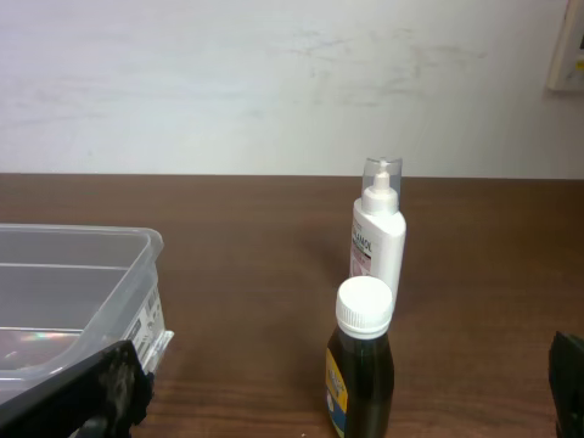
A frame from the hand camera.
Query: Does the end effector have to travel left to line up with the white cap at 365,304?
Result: No.
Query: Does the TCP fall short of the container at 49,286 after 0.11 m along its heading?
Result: Yes.
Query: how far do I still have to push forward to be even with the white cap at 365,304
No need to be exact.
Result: Approx. 0.09 m.
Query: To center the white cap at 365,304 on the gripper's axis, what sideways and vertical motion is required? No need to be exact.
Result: Right by 0.02 m, then down by 0.05 m.
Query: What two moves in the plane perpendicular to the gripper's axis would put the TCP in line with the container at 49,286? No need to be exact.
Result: Left by 0.24 m, then down by 0.12 m.
